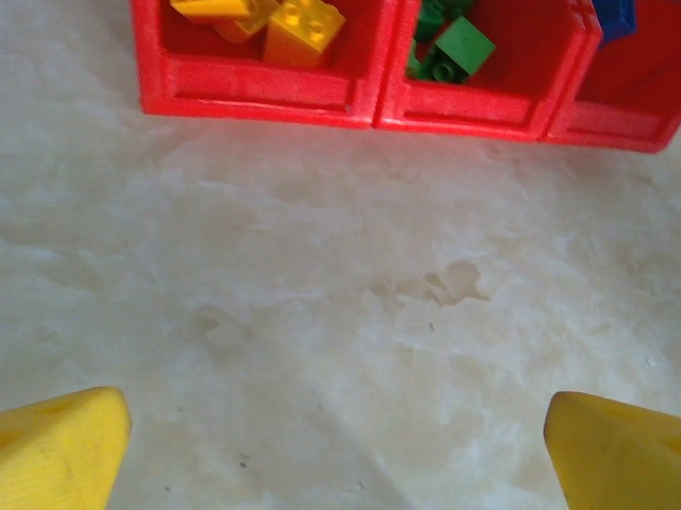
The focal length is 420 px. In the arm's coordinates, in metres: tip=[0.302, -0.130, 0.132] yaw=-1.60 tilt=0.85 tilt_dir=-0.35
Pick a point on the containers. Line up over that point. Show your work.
Containers: at (267, 101)
Where the gripper would land: (250, 407)
Gap right in the picture ~ -0.009 m (as if seen from straight overhead; perspective puts the point's pixel right of the landing spot)
Gap up in the picture ~ 0.149 m
Picture right, in the arm's axes = (cos(yaw), sin(yaw)) = (cos(-1.60), sin(-1.60)) = (-0.029, -1.000)
Picture up, in the arm's axes = (-sin(yaw), cos(yaw)) = (1.000, -0.029)
Move = gap right * picture right + gap up * picture up = -0.009 * (-0.029, -1.000) + 0.149 * (1.000, -0.029) = (0.149, 0.005) m
Target = tip + move = (0.302, -0.130) + (0.149, 0.005) = (0.451, -0.125) m
Distance to move = sqrt(0.149**2 + 0.005**2) = 0.149 m
Lined up before the move (within 0.02 m)? 0.149 >= 0.02, so no
